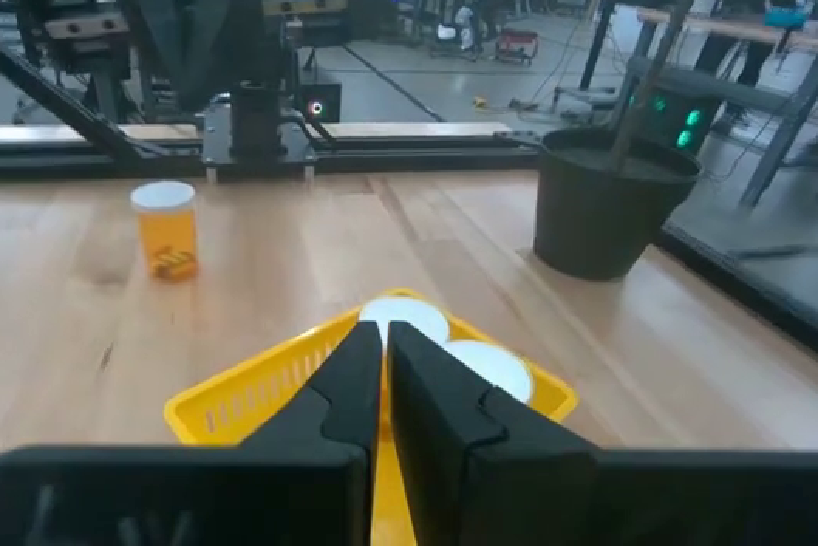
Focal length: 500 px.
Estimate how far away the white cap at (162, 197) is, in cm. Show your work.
Actual span ≈ 4.5 cm
Edge pixels: (130, 197), (194, 197)
Span in the image = 194 − 130 = 64 px
Distance from the camera = focal length × actual span / span in the image = 500 × 4.5 / 64 = 35.2 cm
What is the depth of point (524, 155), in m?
0.644
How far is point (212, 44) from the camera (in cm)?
26.0
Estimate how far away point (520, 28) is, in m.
4.693
